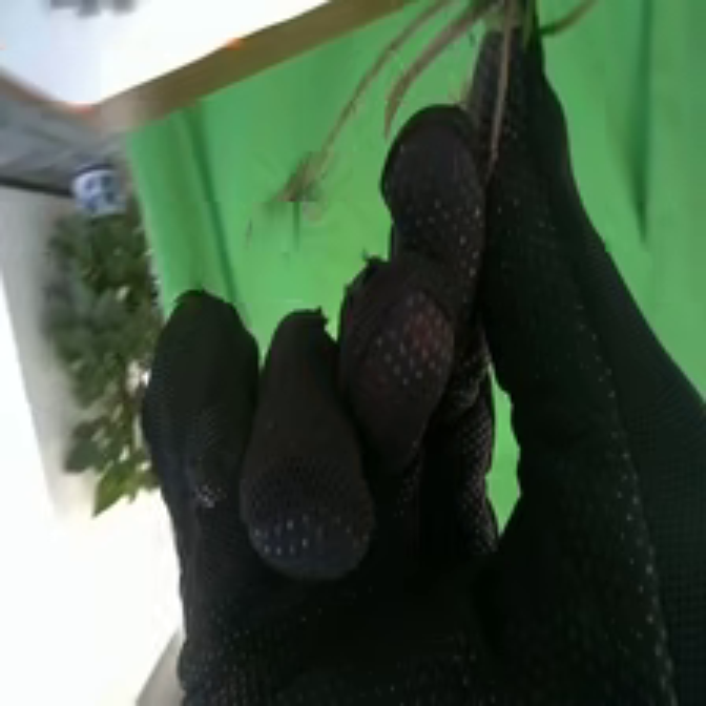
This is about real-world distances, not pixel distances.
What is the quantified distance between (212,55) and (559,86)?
107.8cm

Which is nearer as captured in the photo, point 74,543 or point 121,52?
point 121,52

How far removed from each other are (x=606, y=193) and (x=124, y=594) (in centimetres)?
353.2

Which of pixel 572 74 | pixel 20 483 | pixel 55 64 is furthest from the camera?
pixel 20 483

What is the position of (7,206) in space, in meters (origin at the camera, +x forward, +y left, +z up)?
(2.347, 2.311, 0.539)

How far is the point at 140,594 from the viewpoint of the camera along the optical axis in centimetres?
306.0

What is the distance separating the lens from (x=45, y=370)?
2472 millimetres

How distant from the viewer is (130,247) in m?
2.69

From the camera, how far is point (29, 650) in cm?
235.8

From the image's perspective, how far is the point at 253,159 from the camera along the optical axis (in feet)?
3.93

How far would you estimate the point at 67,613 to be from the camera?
2.49 meters

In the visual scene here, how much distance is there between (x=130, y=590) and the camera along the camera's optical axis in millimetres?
2967

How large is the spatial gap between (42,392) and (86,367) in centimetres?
26.1

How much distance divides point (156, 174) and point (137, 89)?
1.02 m

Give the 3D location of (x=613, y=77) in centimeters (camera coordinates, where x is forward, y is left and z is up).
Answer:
(105.2, -76.4, 45.9)

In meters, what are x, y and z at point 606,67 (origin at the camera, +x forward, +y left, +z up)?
(1.049, -0.744, 0.474)

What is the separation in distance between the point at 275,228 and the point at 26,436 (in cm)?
229.5

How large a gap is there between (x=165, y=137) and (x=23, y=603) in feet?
7.65

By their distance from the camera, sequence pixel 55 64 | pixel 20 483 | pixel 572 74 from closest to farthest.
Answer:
pixel 55 64 < pixel 572 74 < pixel 20 483

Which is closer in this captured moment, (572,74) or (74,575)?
(572,74)

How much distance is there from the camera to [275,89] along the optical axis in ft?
3.77

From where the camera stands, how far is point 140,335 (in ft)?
8.84

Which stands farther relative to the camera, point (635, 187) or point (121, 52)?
point (635, 187)
